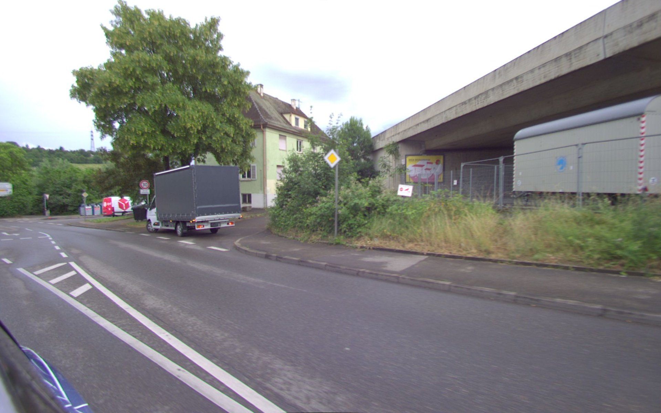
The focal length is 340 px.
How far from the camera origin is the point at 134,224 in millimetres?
28400

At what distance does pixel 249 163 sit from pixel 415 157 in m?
16.4

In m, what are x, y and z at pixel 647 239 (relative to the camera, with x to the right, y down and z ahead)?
(5.51, 0.57, 5.87)

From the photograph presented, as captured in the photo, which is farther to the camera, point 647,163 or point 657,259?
point 647,163

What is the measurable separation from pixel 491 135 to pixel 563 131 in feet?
50.2

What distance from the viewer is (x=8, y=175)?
4825 centimetres

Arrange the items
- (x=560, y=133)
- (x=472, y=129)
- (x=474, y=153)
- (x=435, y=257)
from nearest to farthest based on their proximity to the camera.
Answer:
(x=435, y=257) < (x=560, y=133) < (x=472, y=129) < (x=474, y=153)

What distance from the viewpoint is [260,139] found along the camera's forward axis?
3079cm

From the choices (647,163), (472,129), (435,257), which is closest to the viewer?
(435,257)

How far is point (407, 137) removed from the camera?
1263 inches

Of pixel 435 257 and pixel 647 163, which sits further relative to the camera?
pixel 647 163

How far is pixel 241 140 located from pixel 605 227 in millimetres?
20733

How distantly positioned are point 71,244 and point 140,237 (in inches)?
112

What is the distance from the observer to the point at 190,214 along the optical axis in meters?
15.3

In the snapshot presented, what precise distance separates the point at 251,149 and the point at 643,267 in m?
23.8

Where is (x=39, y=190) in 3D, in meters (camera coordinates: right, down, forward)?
(-49.75, -2.56, 59.74)

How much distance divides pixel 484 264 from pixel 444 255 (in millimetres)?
1016

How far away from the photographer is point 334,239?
426 inches

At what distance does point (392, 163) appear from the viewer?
37.5 meters

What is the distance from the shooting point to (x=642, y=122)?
28.0ft

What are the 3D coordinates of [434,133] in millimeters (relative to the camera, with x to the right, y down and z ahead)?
(9510, -6138, 30036)

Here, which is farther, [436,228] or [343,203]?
[343,203]

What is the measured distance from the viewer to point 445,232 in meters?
8.35
